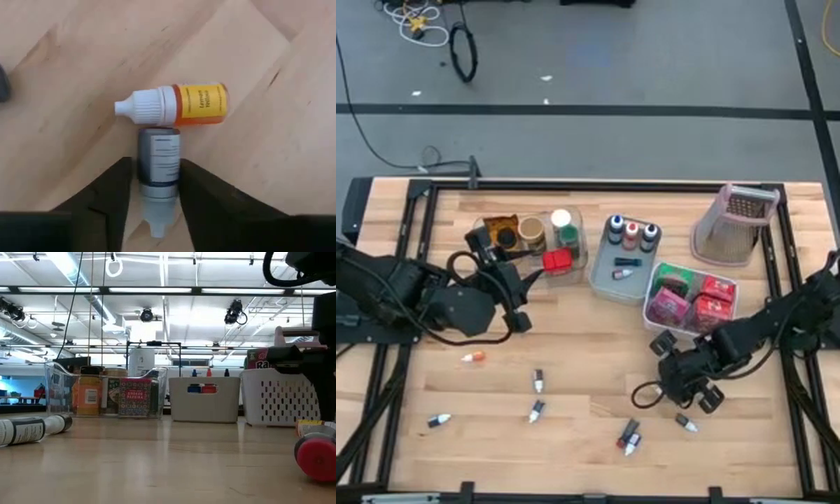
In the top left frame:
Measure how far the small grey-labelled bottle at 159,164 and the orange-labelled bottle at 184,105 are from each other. 1.0 in
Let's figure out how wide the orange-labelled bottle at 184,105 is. 0.6 in
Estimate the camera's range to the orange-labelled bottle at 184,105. 3.5 in
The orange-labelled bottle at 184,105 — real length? 1.8 in
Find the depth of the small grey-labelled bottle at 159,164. 3.6 in
